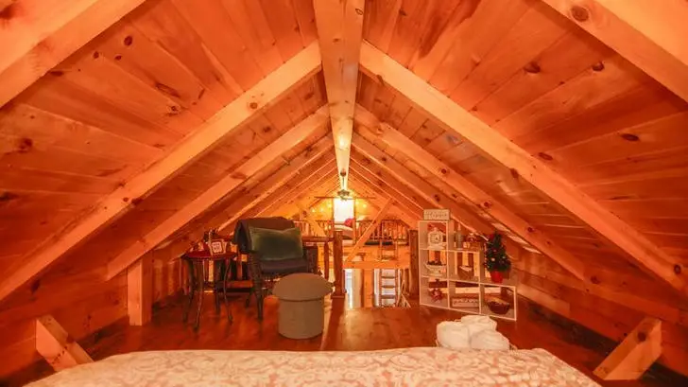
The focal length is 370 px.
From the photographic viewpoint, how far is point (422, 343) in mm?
3410

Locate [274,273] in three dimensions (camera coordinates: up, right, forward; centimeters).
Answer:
(-90, -78, 415)

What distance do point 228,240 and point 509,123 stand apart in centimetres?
371

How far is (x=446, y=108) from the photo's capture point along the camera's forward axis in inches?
84.8

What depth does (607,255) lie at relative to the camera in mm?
2900

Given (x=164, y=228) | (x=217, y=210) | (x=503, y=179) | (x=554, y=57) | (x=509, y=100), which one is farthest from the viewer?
(x=217, y=210)

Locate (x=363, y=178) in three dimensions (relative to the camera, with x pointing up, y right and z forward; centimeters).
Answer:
(32, 41, 780)

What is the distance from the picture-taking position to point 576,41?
4.23 feet

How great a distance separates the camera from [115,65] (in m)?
1.42

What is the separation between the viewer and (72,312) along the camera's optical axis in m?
3.05

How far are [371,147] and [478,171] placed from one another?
165 centimetres

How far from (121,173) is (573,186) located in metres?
2.61

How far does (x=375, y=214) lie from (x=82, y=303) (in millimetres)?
7794

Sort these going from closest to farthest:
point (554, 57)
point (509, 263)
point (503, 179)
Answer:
point (554, 57) → point (503, 179) → point (509, 263)

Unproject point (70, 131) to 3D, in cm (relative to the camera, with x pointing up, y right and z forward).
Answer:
(26, -116, 158)

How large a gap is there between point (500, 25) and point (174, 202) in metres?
2.95

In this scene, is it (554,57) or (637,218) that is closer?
(554,57)

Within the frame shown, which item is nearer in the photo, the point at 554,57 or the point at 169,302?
the point at 554,57

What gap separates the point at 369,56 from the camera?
83.4 inches

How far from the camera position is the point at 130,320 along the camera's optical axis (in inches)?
149

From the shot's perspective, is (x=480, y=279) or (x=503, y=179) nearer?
(x=503, y=179)

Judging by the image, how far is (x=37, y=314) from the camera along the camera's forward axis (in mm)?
2686

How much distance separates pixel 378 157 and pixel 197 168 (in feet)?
7.28
